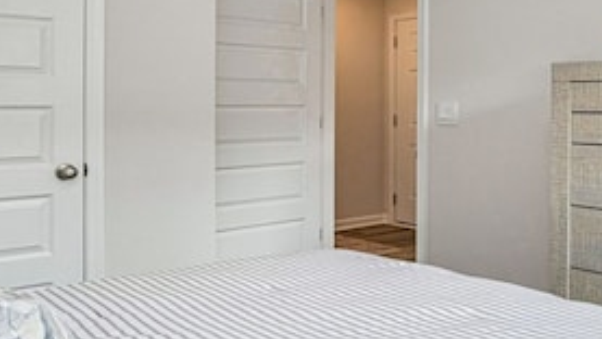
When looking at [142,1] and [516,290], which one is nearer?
[516,290]

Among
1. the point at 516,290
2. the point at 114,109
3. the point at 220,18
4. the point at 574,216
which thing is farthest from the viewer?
the point at 220,18

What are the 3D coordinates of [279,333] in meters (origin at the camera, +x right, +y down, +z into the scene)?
(-0.04, 0.33, 1.56)

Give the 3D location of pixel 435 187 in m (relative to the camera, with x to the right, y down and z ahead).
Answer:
(0.72, 0.10, 3.85)

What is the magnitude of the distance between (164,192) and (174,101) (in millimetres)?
412

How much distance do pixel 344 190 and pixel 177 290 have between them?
195 inches

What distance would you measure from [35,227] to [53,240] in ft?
0.28

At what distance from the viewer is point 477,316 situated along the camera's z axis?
1657mm

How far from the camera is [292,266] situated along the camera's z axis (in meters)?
2.19

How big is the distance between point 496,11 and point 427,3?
0.48m

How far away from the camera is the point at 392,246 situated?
5.96 metres

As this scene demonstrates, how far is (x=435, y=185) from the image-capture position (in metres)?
3.85

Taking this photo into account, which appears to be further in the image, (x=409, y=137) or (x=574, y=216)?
(x=409, y=137)

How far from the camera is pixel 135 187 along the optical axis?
3373 millimetres

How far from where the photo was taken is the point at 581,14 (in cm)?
305

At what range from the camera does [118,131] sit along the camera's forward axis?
3303 mm

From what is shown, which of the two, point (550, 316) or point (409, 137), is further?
point (409, 137)

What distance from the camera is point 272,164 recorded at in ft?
14.5

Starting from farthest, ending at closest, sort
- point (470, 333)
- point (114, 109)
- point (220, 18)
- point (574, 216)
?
point (220, 18) → point (114, 109) → point (574, 216) → point (470, 333)

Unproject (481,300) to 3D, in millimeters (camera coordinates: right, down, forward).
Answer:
(438, 318, 1764)

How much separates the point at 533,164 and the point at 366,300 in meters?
1.80

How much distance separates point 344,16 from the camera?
6.75m

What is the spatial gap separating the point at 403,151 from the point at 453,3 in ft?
11.2
